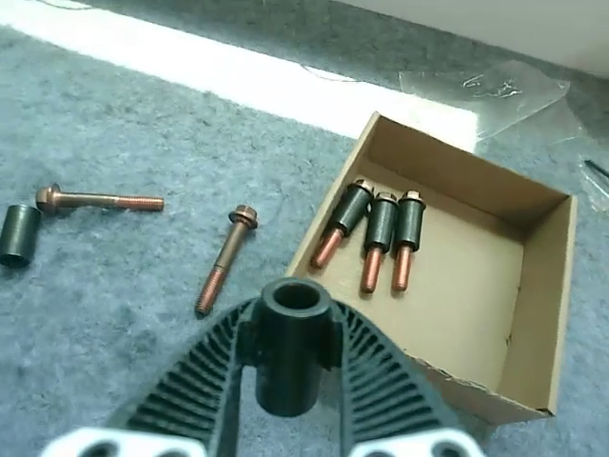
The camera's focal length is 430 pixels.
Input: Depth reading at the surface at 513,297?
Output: Around 303 millimetres
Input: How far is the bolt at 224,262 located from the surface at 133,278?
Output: Around 56 millimetres
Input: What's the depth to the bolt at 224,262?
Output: Around 276 millimetres
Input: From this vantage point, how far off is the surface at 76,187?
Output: Around 295 millimetres
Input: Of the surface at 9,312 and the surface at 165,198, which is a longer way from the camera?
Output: The surface at 165,198
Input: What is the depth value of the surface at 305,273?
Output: Around 287 millimetres
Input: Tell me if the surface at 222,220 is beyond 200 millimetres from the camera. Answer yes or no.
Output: Yes
